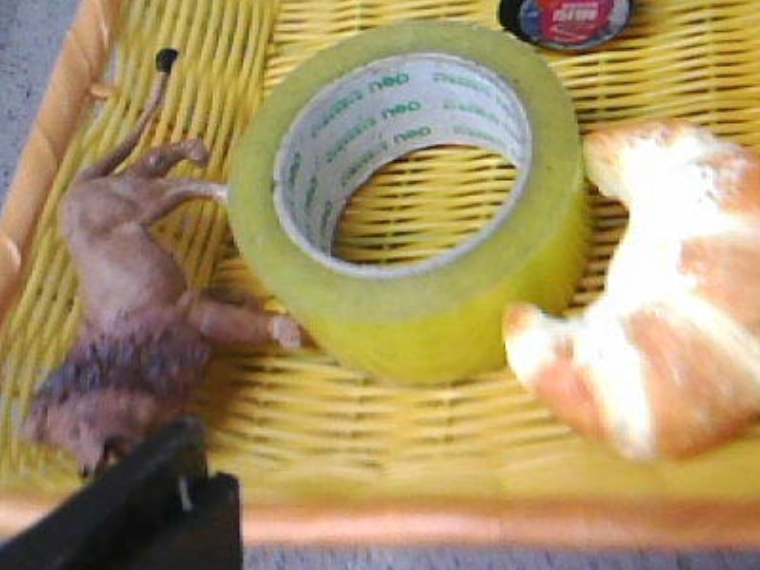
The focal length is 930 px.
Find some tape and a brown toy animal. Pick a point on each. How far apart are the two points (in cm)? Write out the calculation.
Tape: at (394, 92), depth ≈ 32.1 cm
Brown toy animal: at (132, 367), depth ≈ 26.9 cm
Offset in the image plane ≈ 11.1 cm
Depth offset = 32.1 - 26.9 = 5.2 cm
Distance = √(offset in the image plane² + depth offset²) = √(11.1² + 5.2²) = 12.3 cm
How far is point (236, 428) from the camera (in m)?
0.30
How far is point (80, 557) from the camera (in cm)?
8.4
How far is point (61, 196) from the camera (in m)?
0.30
